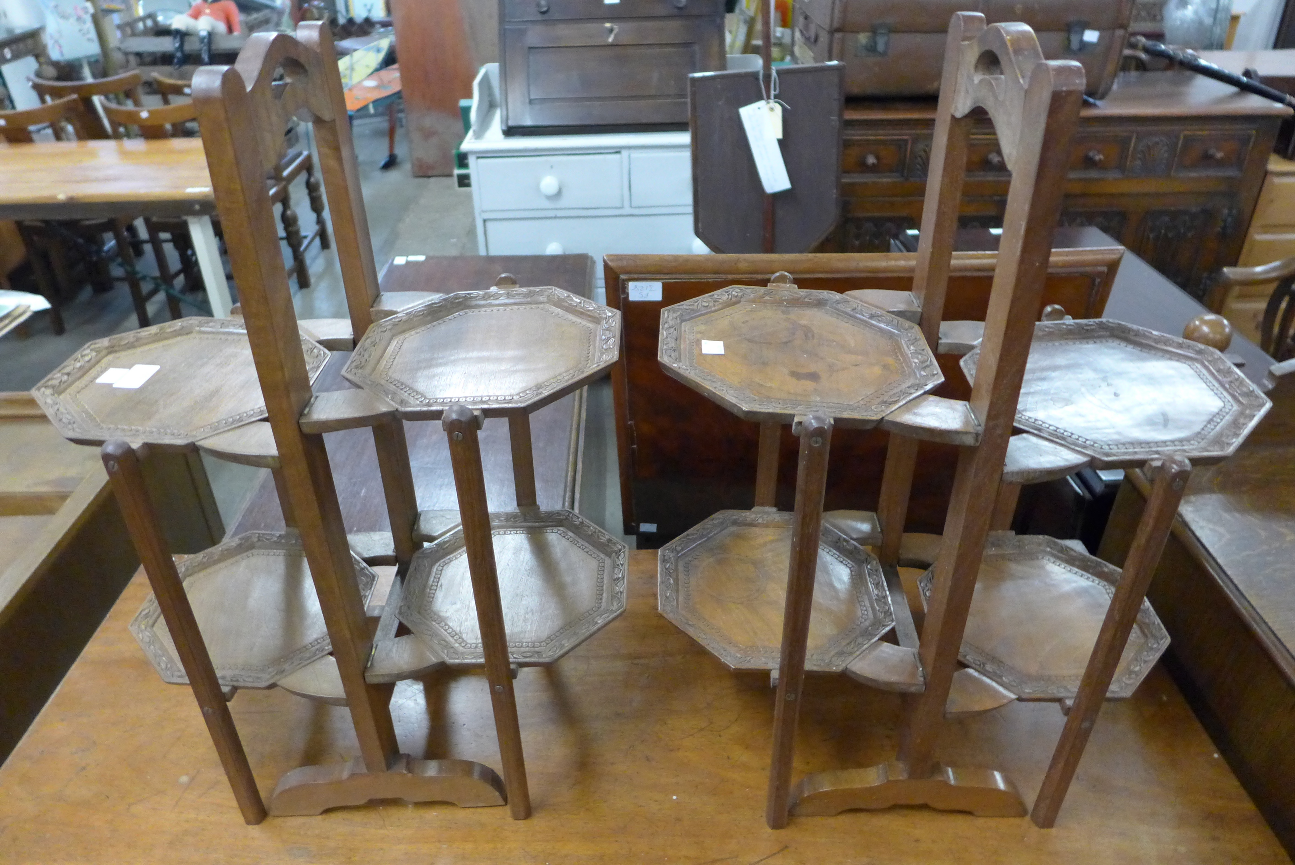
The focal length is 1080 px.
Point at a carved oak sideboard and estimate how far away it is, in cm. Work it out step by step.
Position in the image: (1113, 186)
Endpoints: (844, 174), (1264, 170)
Size in pixels = sqrt((1264 - 844)^2 + (174 - 170)^2) = 420 px
Real size ≈ 103.0 cm
Depth = focal length * real size / size in pixels = 1080 * 103.0 / 420 = 264.9 cm
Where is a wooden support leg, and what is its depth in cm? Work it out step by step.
Position in the image: (488, 596)
Endpoints: (457, 405), (520, 817)
Size in pixels = sqrt((520 - 457)^2 + (817 - 405)^2) = 417 px
Real size ≈ 44.5 cm
Depth = focal length * real size / size in pixels = 1080 * 44.5 / 417 = 115.3 cm
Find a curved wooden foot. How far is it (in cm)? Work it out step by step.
Position in the image: (386, 785)
Endpoints: (270, 798), (500, 780)
Size in pixels = sqrt((500 - 270)^2 + (798 - 780)^2) = 231 px
Real size ≈ 28.3 cm
Depth = focal length * real size / size in pixels = 1080 * 28.3 / 231 = 132.3 cm
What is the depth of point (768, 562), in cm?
146.8
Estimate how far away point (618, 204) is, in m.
2.87
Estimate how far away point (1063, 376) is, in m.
1.21
